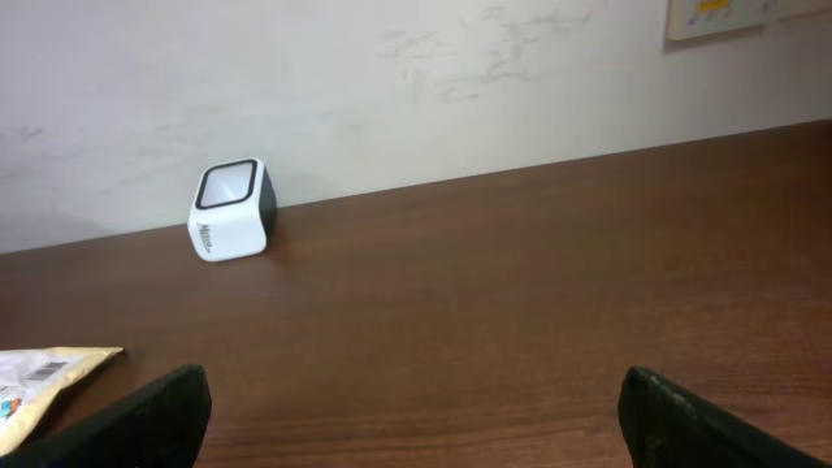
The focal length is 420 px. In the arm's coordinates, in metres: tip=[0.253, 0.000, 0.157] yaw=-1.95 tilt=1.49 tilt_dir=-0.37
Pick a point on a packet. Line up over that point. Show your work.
Packet: pixel (39, 371)
Going straight down, the gripper lands: below the picture
Gap right in the picture ≈ -0.326 m
Gap up in the picture ≈ 0.169 m
Picture right, in the arm's axes = (cos(yaw), sin(yaw)) = (cos(-1.95), sin(-1.95)) = (-0.370, -0.929)
Picture up, in the arm's axes = (-sin(yaw), cos(yaw)) = (0.929, -0.370)
Move = gap right · picture right + gap up · picture up = -0.326 · (-0.370, -0.929) + 0.169 · (0.929, -0.370) = (0.278, 0.240) m
Goal = tip + move = (0.253, 0.000) + (0.278, 0.240) = (0.531, 0.240) m
Distance to move = √(0.278² + 0.240²) = 0.367 m
Already lined up (within 0.02 m)? 0.367 ≥ 0.02, so no
